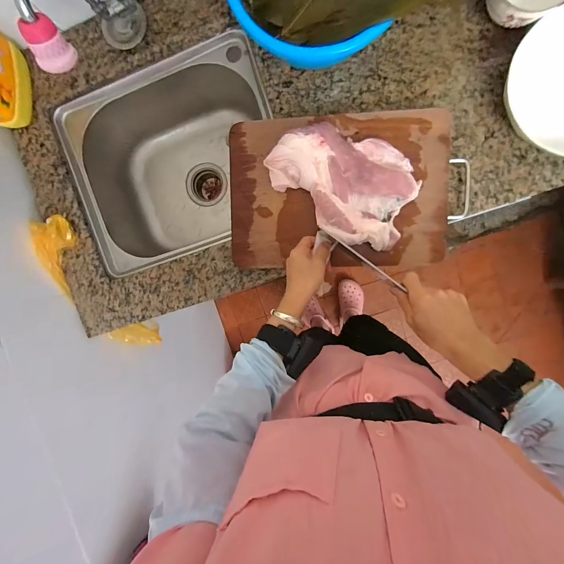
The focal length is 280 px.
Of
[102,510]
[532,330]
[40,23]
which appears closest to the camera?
[40,23]

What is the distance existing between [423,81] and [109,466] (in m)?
1.041

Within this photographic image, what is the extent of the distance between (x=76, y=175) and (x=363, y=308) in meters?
1.095

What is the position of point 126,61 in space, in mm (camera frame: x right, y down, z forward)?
(-297, -421, 545)

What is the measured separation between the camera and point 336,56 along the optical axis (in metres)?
0.438

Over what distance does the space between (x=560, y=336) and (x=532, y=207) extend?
0.546m

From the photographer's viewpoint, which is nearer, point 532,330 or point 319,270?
point 319,270

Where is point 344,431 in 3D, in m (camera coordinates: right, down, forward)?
(0.059, 0.141, 0.269)

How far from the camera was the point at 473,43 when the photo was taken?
0.479 meters

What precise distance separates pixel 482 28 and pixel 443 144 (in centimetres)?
20.9

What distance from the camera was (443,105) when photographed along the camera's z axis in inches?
19.36

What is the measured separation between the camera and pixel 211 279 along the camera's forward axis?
0.564 metres

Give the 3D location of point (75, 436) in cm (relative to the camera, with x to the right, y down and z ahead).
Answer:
(-44.3, 33.2, 61.1)

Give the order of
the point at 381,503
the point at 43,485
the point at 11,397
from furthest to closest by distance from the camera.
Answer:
the point at 43,485 > the point at 11,397 > the point at 381,503

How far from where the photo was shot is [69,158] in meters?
0.579

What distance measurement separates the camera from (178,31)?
0.530 meters

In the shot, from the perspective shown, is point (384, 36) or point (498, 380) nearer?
point (498, 380)

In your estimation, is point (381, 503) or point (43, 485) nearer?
point (381, 503)

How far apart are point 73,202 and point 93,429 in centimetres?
50.5

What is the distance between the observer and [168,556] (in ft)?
0.681

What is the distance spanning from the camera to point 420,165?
1.577ft

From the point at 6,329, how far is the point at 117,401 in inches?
13.55

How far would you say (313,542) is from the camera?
17.3cm
